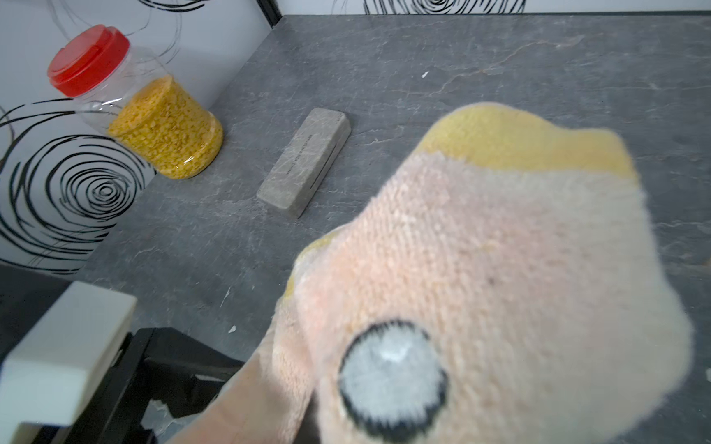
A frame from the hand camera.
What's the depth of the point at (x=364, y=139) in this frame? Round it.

The distance between the lens and the point at (x=364, y=139) is 41cm.

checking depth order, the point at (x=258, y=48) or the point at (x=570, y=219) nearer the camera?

Of the point at (x=258, y=48) and the point at (x=570, y=219), nearest the camera position is the point at (x=570, y=219).

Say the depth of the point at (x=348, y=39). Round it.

The z-distance from the camera to the point at (x=348, y=39) is 53cm.

